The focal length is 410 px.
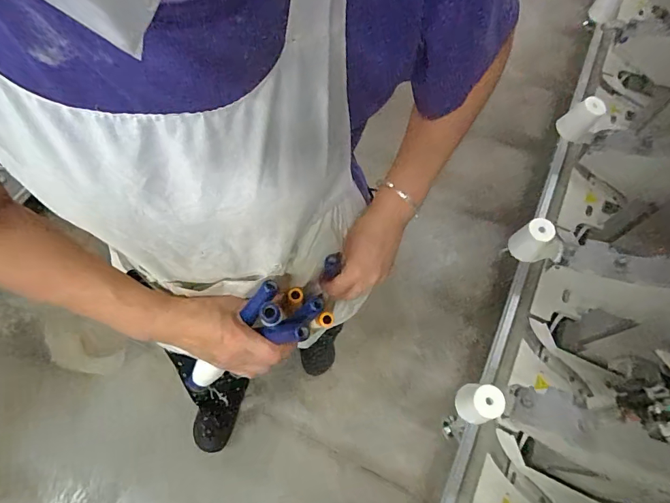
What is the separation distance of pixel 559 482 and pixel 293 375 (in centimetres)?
76.0

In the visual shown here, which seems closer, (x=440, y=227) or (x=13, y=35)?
(x=13, y=35)

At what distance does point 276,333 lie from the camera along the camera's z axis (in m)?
0.409

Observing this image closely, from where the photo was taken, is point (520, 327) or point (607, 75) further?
point (607, 75)

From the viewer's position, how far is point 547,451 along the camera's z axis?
3.026 feet

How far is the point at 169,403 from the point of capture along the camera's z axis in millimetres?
1292

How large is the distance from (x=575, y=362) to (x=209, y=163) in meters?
1.139

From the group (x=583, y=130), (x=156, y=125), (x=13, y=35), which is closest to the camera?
(x=13, y=35)

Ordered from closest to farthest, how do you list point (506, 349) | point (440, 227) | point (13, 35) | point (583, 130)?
point (13, 35) < point (583, 130) < point (506, 349) < point (440, 227)

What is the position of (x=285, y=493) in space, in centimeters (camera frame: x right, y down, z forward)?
(-14.0, 69.3, 118.0)

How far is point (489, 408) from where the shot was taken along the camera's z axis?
1.997 ft

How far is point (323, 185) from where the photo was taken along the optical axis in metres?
0.331

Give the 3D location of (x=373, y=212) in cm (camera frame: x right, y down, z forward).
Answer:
(4.4, -4.5, 46.5)

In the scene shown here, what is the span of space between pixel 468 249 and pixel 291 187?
129.5cm

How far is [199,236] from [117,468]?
122.0cm

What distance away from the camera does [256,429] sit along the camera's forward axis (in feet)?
4.103

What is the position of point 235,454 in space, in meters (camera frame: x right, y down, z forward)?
(-0.298, 0.607, 1.235)

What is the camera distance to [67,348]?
52.92 inches

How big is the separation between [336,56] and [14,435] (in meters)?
1.572

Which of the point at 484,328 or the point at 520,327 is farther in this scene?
the point at 484,328

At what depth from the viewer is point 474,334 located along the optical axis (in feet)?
4.452

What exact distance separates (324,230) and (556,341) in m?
0.941

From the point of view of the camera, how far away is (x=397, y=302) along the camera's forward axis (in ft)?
4.654
